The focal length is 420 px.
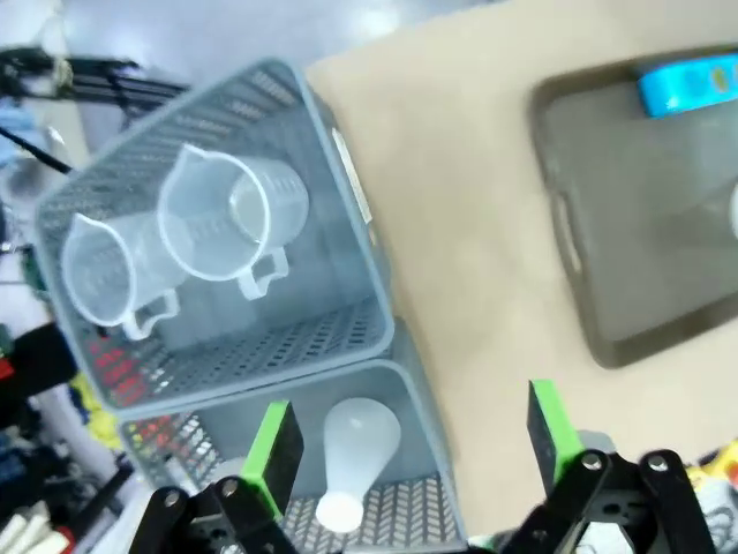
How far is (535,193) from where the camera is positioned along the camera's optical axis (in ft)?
1.199

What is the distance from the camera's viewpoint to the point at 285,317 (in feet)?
1.394

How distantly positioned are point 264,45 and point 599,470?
1.448 metres

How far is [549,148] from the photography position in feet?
1.116

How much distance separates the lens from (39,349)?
108.5 cm

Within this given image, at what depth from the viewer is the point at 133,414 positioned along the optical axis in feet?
1.109

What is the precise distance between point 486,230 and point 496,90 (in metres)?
0.132

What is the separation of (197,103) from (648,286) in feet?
1.456

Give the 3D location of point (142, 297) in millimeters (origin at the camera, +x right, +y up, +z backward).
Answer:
(-205, -12, -336)

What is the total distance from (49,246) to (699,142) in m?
0.659

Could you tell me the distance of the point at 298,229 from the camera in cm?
38.0

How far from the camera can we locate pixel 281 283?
0.417 m

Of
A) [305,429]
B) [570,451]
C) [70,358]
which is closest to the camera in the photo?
[570,451]

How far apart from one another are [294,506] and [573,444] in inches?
18.43

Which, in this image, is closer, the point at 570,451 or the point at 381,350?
the point at 570,451

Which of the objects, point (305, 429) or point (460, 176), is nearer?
point (460, 176)

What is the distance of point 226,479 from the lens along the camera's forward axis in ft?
0.315

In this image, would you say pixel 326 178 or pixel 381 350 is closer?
pixel 381 350

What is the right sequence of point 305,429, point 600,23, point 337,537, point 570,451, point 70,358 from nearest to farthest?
point 570,451
point 600,23
point 337,537
point 305,429
point 70,358

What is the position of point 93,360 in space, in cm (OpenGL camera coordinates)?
(-27.6, -7.6, -34.7)

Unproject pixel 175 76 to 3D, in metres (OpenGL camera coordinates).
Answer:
(-0.706, 0.743, -1.264)

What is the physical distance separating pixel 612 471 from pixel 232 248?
346 mm

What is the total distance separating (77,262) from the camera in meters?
0.332
